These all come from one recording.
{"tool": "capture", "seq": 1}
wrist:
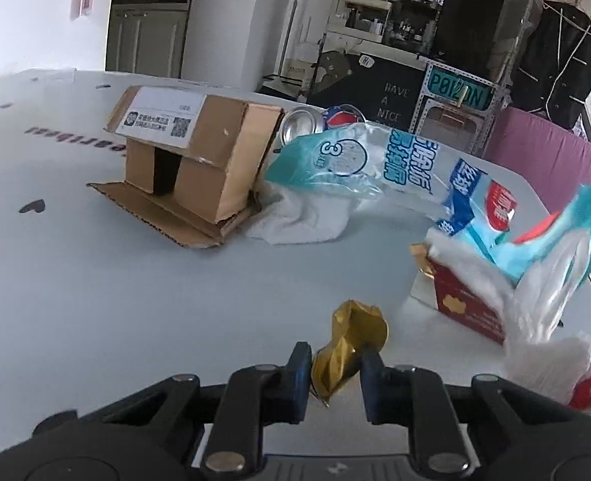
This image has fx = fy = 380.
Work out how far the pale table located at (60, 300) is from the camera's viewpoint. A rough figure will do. 19 cm.
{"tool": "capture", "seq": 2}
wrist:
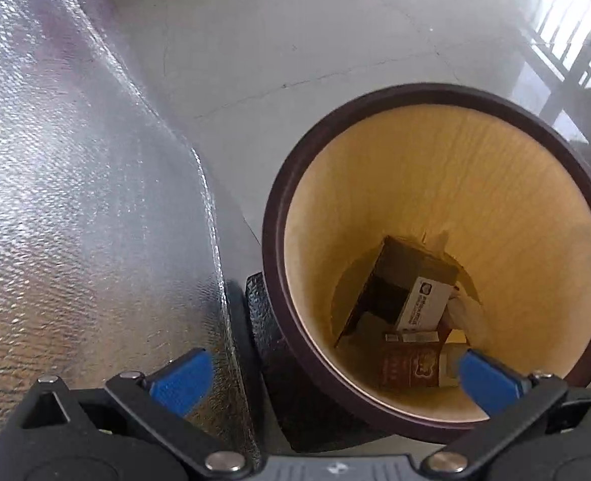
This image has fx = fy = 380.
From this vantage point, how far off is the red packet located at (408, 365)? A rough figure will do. 35 cm.
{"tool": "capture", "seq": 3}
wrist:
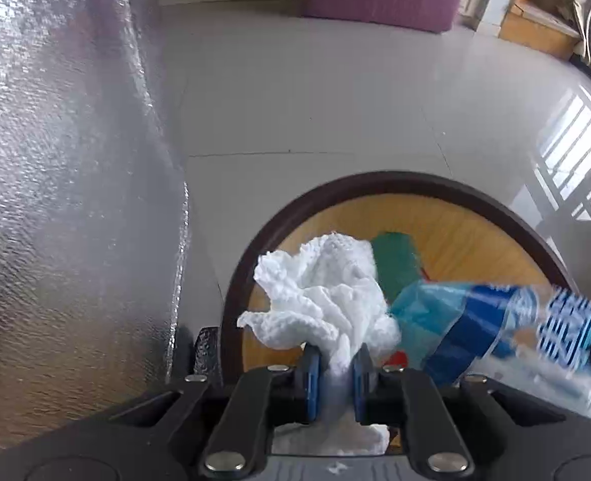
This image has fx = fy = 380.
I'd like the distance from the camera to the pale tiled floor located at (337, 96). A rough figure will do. 118 cm.
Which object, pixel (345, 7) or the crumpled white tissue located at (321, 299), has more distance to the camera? Pixel (345, 7).
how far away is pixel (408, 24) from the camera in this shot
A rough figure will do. 154 cm.
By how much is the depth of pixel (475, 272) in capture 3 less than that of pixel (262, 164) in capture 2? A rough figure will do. 59 cm.
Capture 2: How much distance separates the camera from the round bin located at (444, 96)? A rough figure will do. 26 cm.
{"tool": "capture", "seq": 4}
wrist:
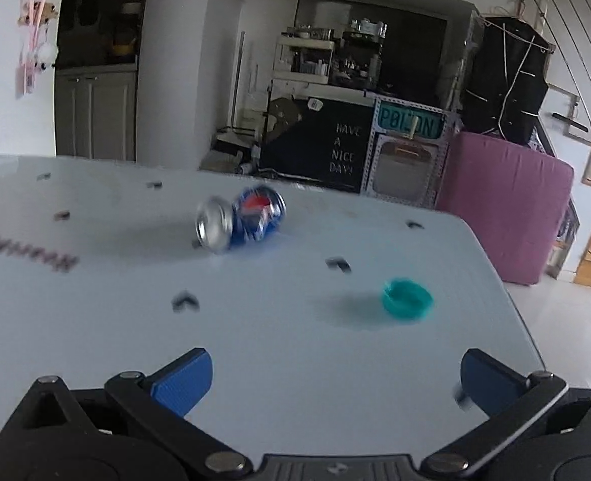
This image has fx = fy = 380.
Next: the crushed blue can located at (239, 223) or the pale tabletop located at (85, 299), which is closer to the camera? The pale tabletop.
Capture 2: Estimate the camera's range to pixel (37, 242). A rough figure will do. 15 cm.
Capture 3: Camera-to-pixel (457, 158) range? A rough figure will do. 107 cm.
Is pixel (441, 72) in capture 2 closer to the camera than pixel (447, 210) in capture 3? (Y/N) N.
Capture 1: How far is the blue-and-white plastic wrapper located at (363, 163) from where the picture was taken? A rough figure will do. 29 cm.
